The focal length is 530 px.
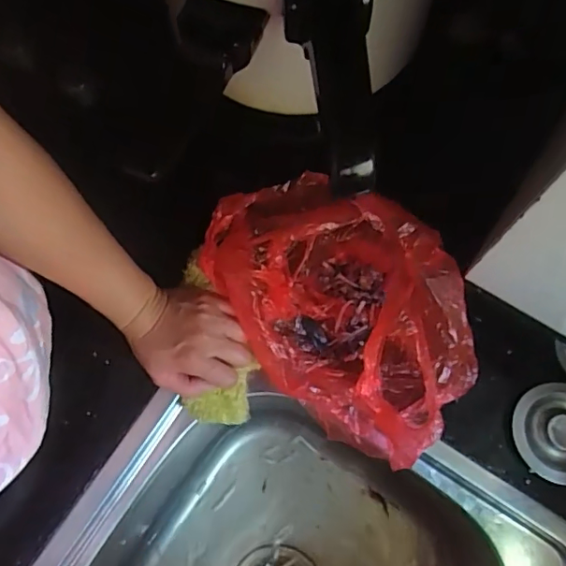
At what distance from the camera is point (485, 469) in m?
0.468

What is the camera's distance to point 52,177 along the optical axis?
0.373 metres

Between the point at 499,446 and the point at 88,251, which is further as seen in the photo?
the point at 499,446

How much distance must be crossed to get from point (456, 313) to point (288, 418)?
11.82 inches

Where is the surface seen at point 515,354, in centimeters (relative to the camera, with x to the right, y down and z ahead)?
(21.4, 6.6, 49.0)

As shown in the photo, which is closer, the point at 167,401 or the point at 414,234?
the point at 414,234

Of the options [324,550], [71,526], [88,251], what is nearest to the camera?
[88,251]

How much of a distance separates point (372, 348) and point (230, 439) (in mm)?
286

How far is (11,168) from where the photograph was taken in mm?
337

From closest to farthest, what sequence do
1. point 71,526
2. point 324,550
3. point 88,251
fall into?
1. point 88,251
2. point 71,526
3. point 324,550

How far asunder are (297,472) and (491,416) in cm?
25.9

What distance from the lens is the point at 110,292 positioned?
43.4 centimetres

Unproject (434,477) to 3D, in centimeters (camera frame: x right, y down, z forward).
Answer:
(13.7, 17.6, 47.9)

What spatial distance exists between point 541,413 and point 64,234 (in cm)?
42.7

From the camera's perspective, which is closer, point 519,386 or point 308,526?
point 519,386

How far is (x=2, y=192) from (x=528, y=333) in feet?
1.445

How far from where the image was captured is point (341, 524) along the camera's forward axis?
62.6 cm

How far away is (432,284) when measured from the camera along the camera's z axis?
40.7cm

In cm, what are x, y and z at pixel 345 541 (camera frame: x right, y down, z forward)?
(7.3, 30.2, 62.1)

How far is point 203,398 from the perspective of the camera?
1.623 ft

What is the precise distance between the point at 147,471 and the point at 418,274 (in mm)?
311

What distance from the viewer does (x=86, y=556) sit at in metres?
0.475

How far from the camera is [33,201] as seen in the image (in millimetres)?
359
